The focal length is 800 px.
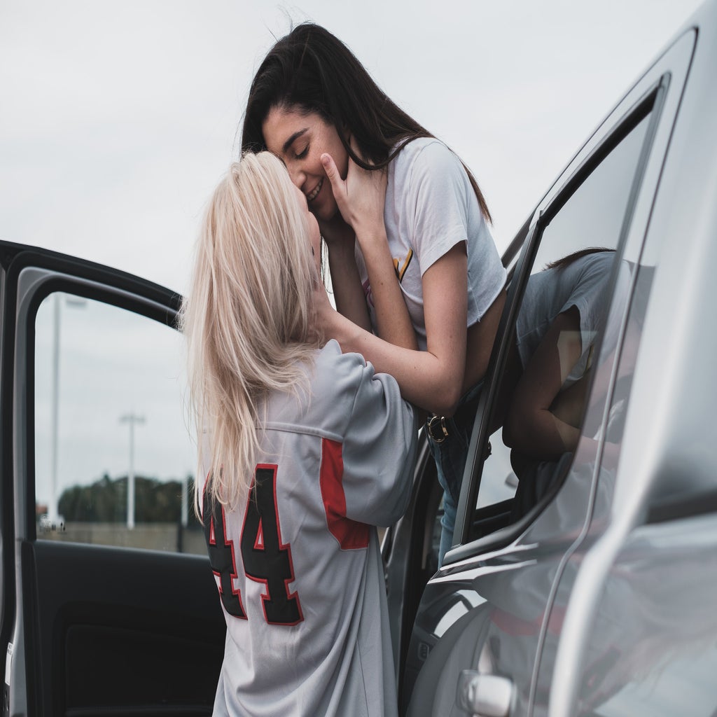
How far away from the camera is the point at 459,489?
1.91 meters

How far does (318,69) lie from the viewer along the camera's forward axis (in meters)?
1.93

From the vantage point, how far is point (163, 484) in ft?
98.7

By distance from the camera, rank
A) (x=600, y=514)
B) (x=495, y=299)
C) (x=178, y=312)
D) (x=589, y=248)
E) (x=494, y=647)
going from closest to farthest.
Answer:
(x=600, y=514) < (x=494, y=647) < (x=589, y=248) < (x=495, y=299) < (x=178, y=312)

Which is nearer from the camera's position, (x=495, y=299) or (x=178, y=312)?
(x=495, y=299)

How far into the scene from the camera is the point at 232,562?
4.99 feet

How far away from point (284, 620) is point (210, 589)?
3.89 ft

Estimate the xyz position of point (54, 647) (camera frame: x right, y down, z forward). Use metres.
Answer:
(-0.85, 0.81, 2.23)

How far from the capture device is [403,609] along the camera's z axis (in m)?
2.28

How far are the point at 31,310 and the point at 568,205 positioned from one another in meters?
1.41

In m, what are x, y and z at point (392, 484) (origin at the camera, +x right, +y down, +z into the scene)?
(0.06, 0.24, 1.50)

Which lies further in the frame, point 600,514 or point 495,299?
point 495,299

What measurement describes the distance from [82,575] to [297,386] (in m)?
1.30

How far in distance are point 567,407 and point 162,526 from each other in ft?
100

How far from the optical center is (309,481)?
143 cm

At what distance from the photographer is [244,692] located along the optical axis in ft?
4.93

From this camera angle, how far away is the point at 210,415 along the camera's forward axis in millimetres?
1559

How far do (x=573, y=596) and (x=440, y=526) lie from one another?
66.4 inches

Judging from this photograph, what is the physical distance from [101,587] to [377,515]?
126cm

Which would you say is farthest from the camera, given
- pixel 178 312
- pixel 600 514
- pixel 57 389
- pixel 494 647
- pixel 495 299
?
pixel 57 389

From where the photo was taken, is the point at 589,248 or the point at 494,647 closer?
the point at 494,647

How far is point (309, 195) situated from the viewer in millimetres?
1975

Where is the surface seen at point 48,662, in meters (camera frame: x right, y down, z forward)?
(-0.85, 0.83, 2.18)
